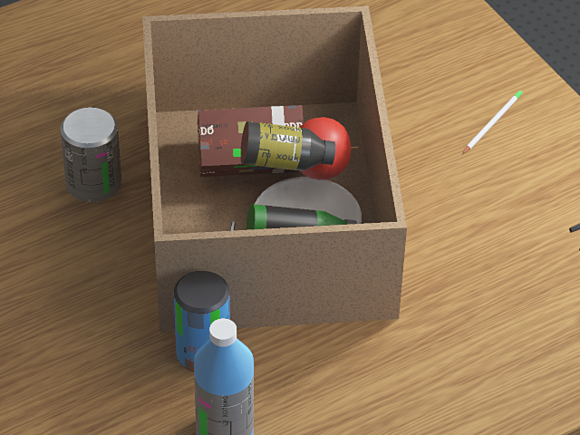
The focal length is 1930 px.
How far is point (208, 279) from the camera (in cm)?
229.7
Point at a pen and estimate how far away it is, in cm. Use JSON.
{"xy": [493, 120], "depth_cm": 265.2}
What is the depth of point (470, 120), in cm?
266.1
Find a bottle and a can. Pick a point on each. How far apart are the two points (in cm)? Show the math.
Bottle: pixel (284, 147), depth ≈ 238.5 cm
Can: pixel (91, 154), depth ≈ 247.5 cm
Offset across the image ≈ 24.8 cm
Depth offset = 247.5 - 238.5 = 9.0 cm
Total distance = √(offset across the image² + depth offset²) = √(24.8² + 9.0²) = 26.4 cm
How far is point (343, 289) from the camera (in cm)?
236.7
